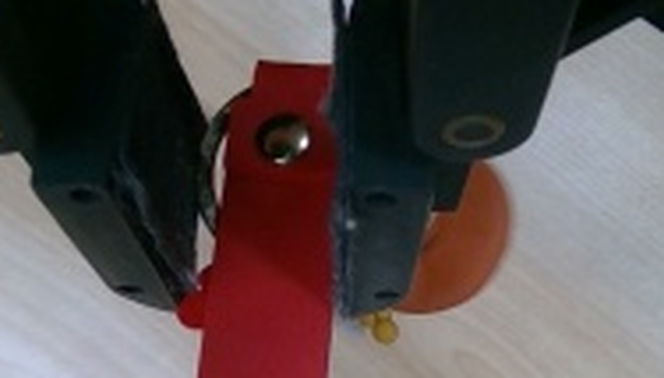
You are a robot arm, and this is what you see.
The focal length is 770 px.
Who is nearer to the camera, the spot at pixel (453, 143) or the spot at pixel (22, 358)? The spot at pixel (453, 143).
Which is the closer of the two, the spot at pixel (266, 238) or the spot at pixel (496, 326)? The spot at pixel (266, 238).
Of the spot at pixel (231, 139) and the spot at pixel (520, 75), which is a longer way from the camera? The spot at pixel (231, 139).
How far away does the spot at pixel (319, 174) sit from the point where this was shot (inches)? Roughly 4 in.
